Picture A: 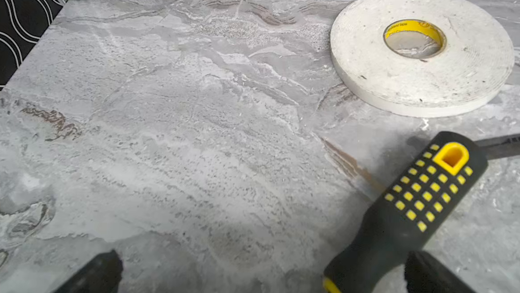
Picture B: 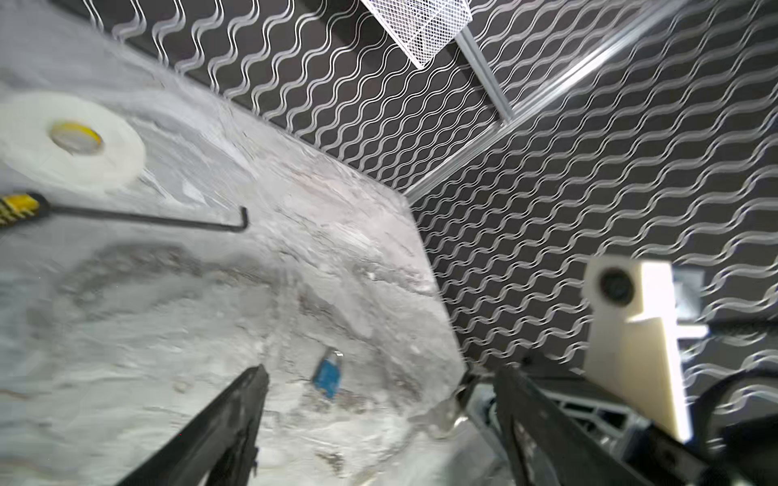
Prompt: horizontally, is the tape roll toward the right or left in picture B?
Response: left

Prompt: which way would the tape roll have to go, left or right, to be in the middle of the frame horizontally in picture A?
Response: left

